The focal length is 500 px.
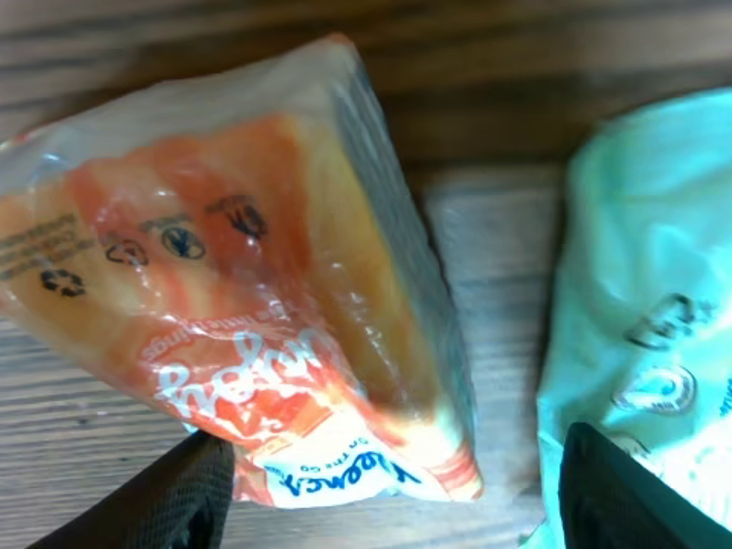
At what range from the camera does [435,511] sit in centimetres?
13.5

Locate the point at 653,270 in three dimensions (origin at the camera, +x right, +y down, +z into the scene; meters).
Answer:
(0.043, -0.001, 0.071)

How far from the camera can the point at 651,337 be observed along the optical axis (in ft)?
0.248

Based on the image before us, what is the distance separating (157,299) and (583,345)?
2.61 inches

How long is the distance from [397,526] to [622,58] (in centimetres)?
13.0

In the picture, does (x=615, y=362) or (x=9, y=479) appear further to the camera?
(x=9, y=479)

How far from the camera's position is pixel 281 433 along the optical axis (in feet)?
0.250

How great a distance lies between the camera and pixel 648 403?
8.1 cm

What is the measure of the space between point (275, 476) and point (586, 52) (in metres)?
0.080

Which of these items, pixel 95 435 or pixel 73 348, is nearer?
pixel 73 348

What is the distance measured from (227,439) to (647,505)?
0.060m

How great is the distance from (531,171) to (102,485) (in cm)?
12.9

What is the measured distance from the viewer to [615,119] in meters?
0.069

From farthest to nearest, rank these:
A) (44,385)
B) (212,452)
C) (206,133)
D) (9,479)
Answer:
(9,479) → (44,385) → (212,452) → (206,133)

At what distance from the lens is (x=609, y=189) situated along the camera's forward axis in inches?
2.79

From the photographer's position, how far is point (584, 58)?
0.064 metres

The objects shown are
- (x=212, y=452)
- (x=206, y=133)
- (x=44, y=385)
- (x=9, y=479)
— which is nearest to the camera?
(x=206, y=133)

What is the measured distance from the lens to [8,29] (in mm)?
65

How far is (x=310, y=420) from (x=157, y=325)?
26mm

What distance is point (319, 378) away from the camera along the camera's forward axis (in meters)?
0.067

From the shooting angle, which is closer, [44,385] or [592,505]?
[592,505]

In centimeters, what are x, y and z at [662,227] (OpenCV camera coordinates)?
(4.3, -0.7, 7.0)

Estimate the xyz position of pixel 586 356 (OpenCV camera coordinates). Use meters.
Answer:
(0.038, 0.014, 0.082)
